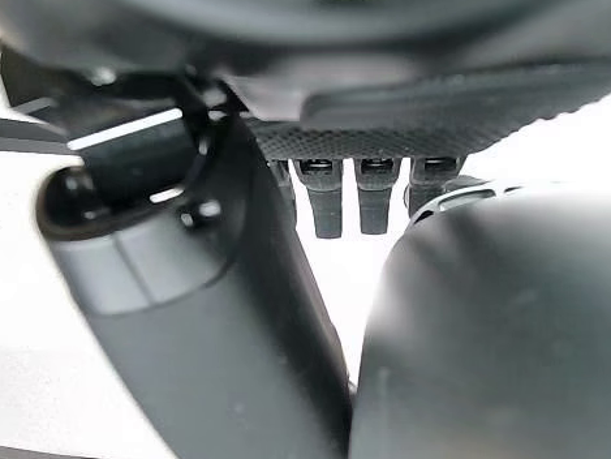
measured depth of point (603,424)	5.8 cm
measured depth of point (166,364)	6.7 cm
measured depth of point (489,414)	6.5 cm
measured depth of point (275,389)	7.3 cm
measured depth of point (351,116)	6.7 cm
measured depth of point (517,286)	7.7 cm
